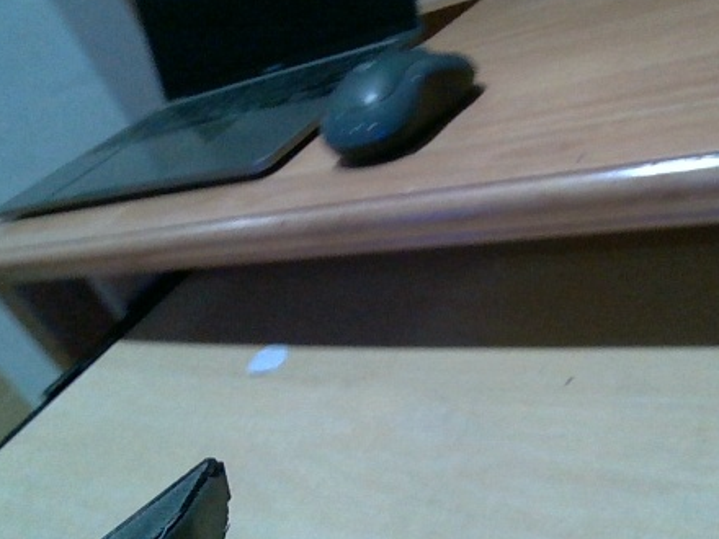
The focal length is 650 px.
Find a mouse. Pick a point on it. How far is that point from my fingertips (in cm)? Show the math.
Where the fingertips would meet: at (486, 485), depth ~ 10.0 cm
Mouse: at (389, 103), depth ~ 31.0 cm
Ahead = object depth - fingertip depth = 31.0 - 10.0 = 21.0 cm
Right of the fingertips ~ -3.0 cm
Down from the fingertips ~ -13.5 cm
Total distance = sqrt(ahead**2 + right**2 + down**2) = sqrt(21.0**2 + (-3.0)**2 + (-13.5)**2) = 25.1 cm
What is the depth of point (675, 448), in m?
0.240
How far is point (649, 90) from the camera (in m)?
0.284
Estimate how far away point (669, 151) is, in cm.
23.5
